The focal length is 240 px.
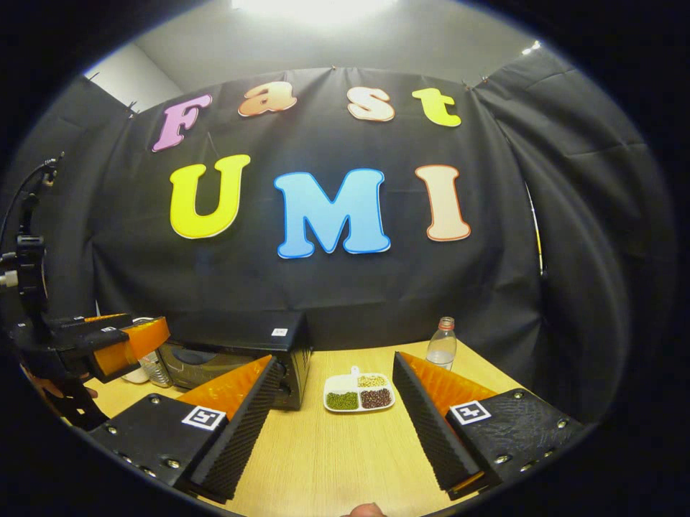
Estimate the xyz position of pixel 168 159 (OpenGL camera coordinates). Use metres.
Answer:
(-0.639, 0.422, -0.578)

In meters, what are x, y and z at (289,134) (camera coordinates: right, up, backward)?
(-0.173, 0.457, -0.626)

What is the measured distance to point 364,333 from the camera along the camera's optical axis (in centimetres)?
64.5

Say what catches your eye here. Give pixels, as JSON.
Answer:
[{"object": "black cable", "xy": [10, 204]}]

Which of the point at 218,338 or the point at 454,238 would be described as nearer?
the point at 218,338

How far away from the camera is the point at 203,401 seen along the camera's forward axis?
0.07 metres

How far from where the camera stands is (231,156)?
0.60 m

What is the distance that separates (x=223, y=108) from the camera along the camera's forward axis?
615mm

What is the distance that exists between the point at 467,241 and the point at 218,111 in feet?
3.47

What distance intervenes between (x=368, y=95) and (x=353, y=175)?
1.515 ft

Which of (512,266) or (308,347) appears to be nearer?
(308,347)

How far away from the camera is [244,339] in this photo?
1.233 ft

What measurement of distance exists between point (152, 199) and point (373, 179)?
757 mm

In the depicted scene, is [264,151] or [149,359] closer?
[149,359]

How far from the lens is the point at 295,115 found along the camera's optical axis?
63.2cm

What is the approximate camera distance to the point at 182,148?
0.59 m

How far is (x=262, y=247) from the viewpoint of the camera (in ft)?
2.00

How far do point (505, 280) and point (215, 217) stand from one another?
968 millimetres
